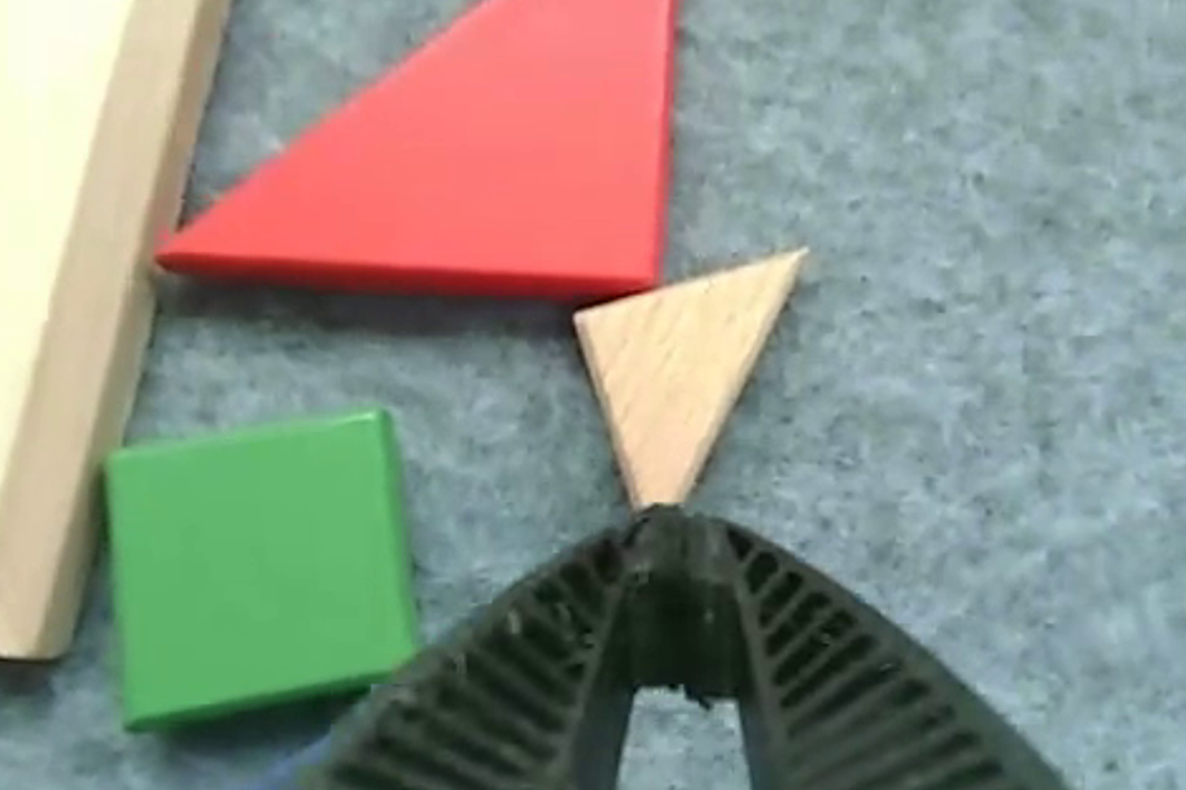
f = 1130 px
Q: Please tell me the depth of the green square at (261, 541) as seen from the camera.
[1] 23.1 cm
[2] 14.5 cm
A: 2
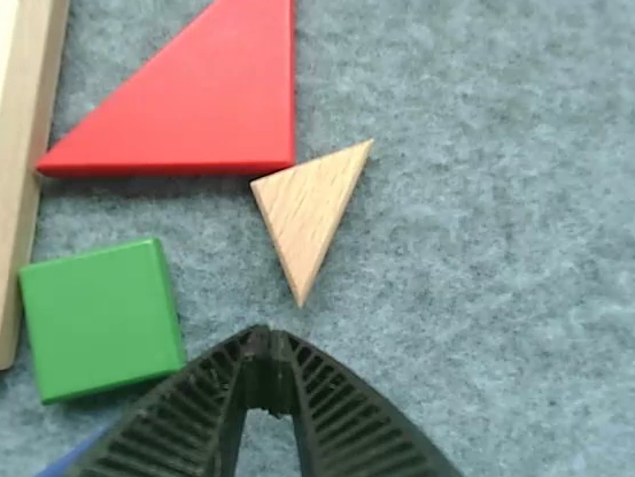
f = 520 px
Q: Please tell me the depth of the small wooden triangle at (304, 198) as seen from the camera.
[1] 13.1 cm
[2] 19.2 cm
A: 1
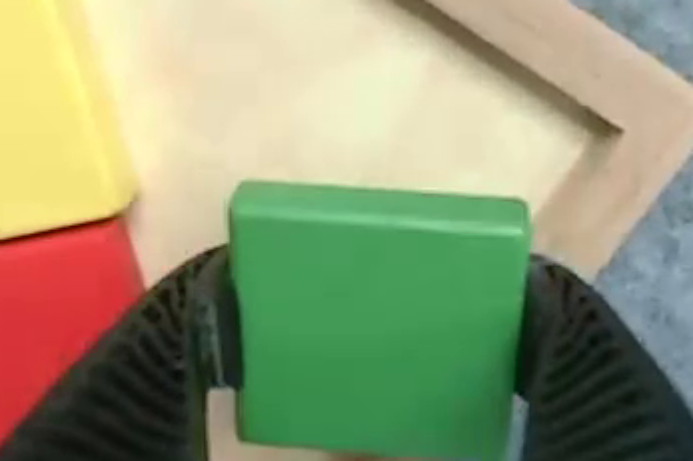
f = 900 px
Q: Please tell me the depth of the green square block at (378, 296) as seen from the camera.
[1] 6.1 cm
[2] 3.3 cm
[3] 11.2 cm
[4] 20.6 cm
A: 3
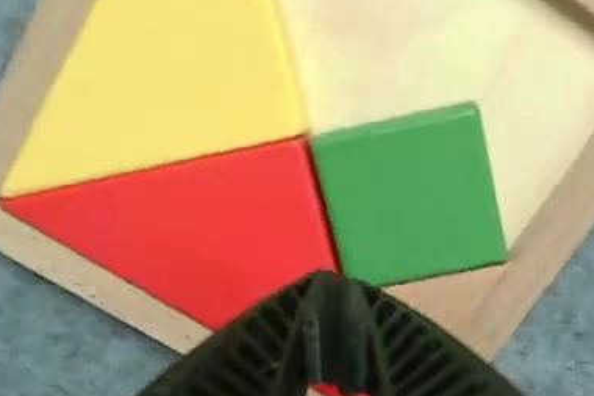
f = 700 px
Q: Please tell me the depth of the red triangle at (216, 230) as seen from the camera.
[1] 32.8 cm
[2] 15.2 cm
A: 2
